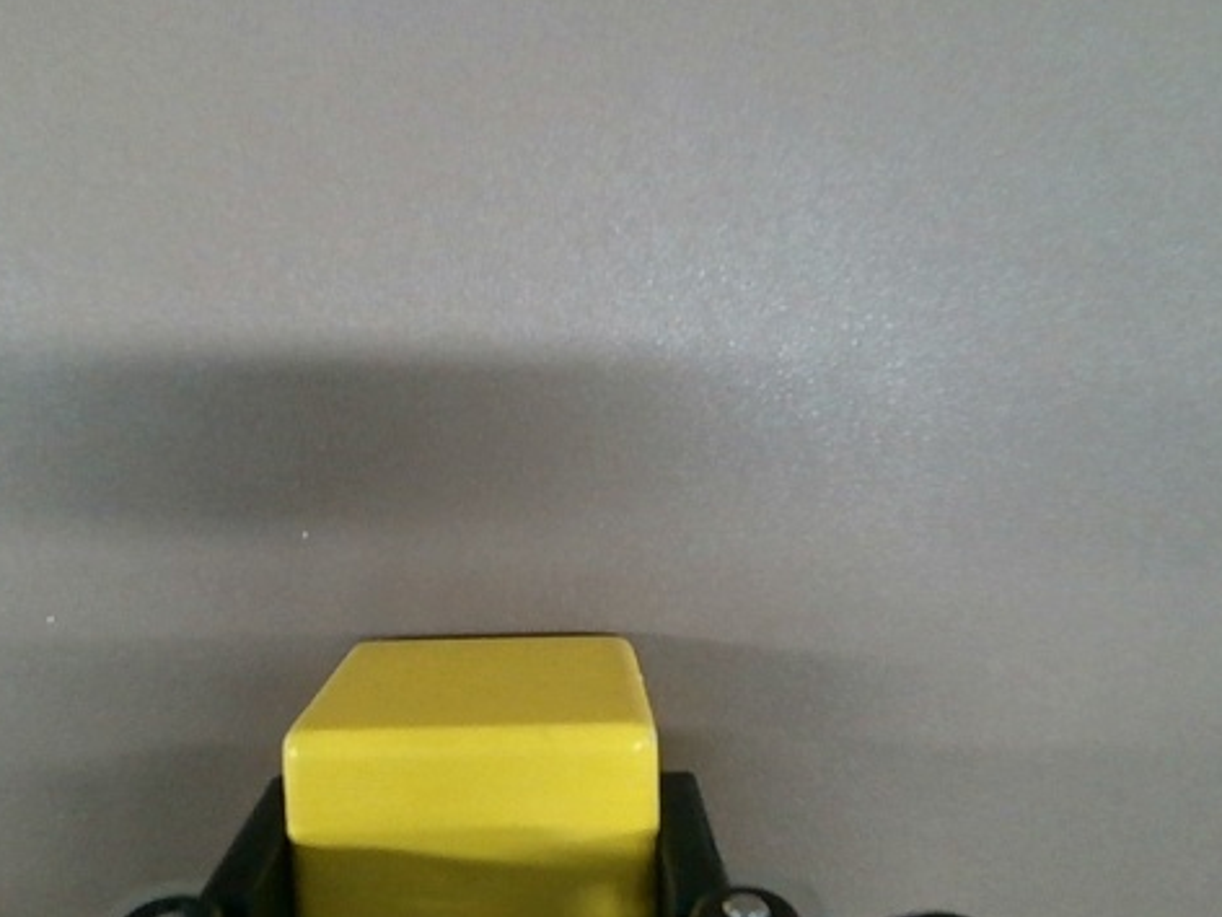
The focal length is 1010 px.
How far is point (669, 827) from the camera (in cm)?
14.3
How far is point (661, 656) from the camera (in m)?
0.188
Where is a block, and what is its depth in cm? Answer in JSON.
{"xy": [472, 778], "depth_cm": 13.8}
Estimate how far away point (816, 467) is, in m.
0.186
